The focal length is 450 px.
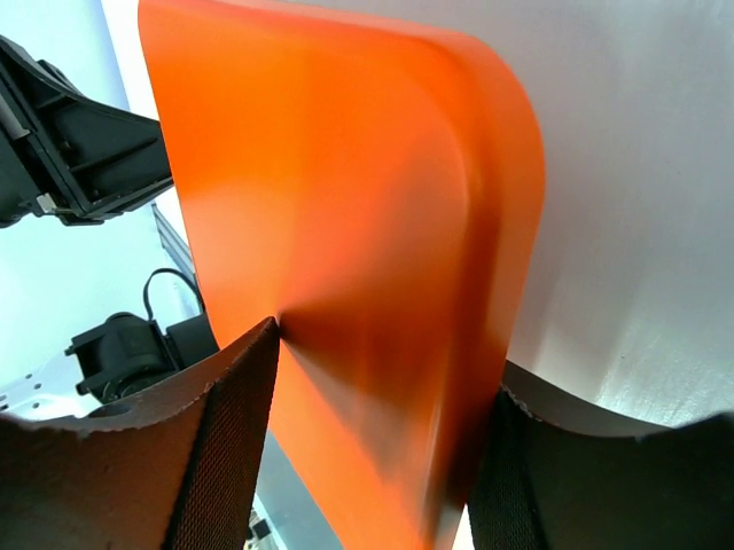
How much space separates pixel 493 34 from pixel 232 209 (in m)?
0.098

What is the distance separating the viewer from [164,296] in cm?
79.7

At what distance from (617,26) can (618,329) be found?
78 millimetres

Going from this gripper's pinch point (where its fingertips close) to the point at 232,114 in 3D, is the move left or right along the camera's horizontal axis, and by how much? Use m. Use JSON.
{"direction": "left", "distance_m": 0.036}

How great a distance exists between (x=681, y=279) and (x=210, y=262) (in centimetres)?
17.5

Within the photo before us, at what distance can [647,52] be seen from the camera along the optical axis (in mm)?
100

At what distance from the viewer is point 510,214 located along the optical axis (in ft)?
0.228

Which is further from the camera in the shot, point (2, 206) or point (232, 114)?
point (2, 206)

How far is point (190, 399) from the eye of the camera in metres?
0.081

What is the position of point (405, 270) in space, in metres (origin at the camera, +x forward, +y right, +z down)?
(0.085, 0.007, -0.001)

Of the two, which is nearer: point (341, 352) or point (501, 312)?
point (501, 312)

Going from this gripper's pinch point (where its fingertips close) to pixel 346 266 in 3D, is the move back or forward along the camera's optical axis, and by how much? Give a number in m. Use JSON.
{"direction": "back", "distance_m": 0.048}

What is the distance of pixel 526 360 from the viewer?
0.161 metres

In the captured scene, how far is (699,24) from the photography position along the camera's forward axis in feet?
0.299

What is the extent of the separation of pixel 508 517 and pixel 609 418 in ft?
0.084

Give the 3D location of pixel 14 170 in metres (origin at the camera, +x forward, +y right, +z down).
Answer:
(0.240, -0.191, -0.056)

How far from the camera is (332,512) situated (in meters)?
0.172

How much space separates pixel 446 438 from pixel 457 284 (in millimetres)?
37

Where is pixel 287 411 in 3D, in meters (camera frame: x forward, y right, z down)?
(0.179, -0.032, 0.055)

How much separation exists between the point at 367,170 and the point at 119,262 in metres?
0.758

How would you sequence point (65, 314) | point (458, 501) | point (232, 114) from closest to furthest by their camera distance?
1. point (458, 501)
2. point (232, 114)
3. point (65, 314)

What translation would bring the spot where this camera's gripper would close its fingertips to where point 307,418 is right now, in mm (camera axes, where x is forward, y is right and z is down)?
(11, -19, 34)

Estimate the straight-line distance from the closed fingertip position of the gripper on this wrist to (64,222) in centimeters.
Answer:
21.3

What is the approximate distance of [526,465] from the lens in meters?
0.070

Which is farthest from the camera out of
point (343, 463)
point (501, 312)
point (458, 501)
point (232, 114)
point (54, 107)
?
point (54, 107)

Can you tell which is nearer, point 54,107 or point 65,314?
point 54,107

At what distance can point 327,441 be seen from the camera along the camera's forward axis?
15.2cm
